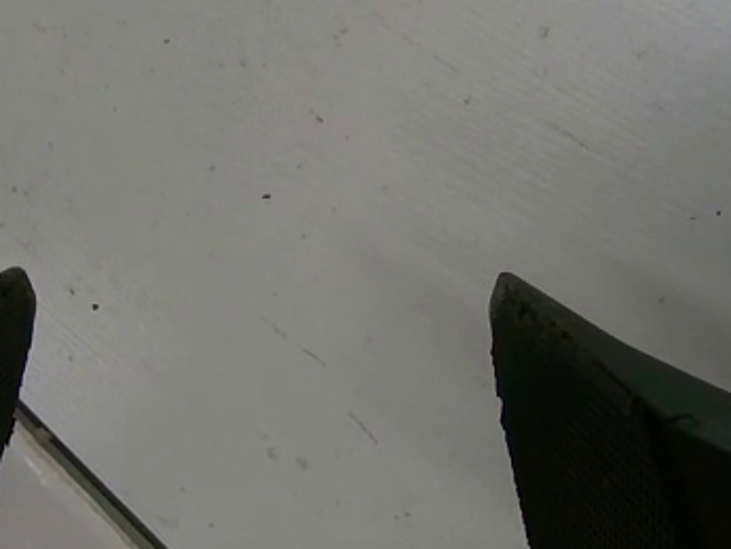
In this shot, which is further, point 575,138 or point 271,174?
point 271,174

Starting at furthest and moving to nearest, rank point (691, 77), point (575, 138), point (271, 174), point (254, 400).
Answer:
point (254, 400) > point (271, 174) > point (575, 138) > point (691, 77)

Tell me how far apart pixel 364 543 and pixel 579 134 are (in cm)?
19.5

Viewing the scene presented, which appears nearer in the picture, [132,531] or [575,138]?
[575,138]

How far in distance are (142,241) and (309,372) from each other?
0.102 meters

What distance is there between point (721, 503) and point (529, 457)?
0.186 feet

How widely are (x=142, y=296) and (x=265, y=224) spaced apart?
0.088 meters

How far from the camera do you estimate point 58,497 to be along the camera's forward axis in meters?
0.458

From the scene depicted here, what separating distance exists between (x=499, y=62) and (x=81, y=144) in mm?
212

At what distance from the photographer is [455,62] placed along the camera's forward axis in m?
0.274

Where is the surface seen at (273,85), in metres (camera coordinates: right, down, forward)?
(-0.036, -0.073, 0.314)

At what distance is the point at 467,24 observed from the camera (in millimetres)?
268

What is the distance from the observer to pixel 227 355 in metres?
0.368

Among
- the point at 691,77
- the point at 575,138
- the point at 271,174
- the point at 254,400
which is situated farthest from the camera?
the point at 254,400

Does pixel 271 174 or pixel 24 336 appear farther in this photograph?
pixel 271 174

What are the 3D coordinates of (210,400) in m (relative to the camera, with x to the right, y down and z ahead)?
(-0.072, 0.057, 0.382)

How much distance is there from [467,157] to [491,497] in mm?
127

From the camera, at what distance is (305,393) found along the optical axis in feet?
1.149

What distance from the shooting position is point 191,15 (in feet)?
1.067

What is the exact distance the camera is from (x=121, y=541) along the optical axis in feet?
1.438

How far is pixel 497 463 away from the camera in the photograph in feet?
1.022

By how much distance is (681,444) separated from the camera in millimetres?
80

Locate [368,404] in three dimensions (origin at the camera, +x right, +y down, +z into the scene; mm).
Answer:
(1, 51, 335)
